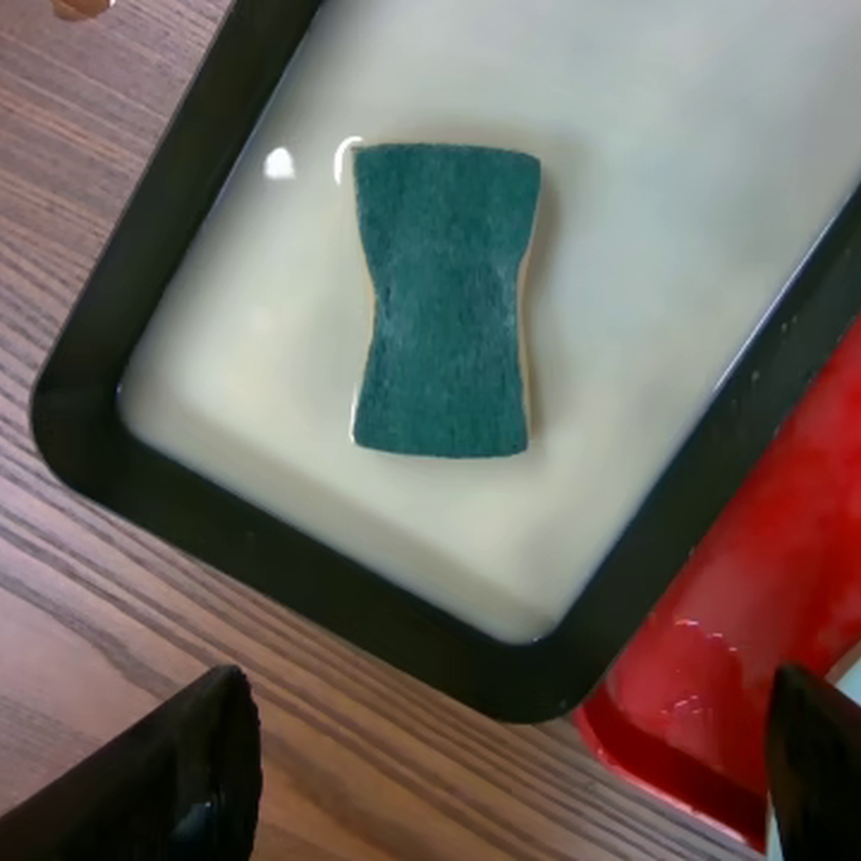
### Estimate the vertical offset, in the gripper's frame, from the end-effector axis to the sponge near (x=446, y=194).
up by 3.6 cm

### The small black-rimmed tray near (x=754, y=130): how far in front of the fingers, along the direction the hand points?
approx. 19.1 cm

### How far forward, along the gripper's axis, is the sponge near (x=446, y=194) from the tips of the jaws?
approx. 15.4 cm

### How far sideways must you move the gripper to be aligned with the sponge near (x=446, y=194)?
left by 1.9 cm

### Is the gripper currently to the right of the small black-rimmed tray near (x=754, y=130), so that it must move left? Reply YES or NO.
NO

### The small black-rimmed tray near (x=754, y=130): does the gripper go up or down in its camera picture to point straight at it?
up

